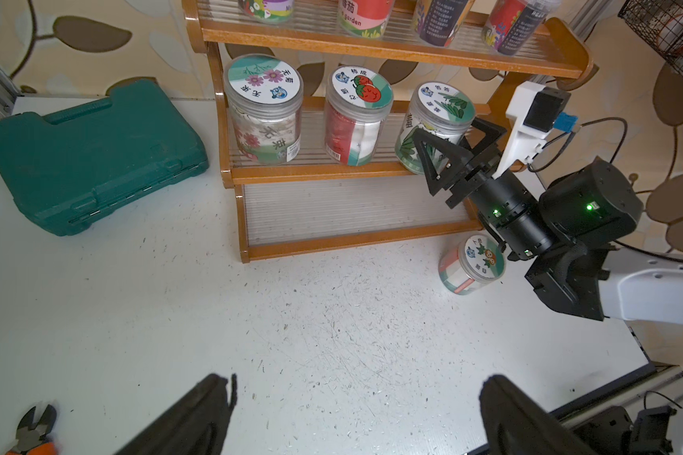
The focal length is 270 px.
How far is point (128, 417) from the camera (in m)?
0.328
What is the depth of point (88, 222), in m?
0.399
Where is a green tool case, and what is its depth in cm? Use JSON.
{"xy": [84, 159], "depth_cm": 39.5}
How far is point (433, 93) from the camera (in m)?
0.343
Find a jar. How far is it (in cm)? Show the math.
Location: (264, 83)
Edge pixels: (229, 109), (300, 109)
Apparent size = 300 - 229 = 71 px
True size ~ 7.6 cm
Depth = focal length * true size / apparent size = 270 * 7.6 / 71 = 28.9 cm
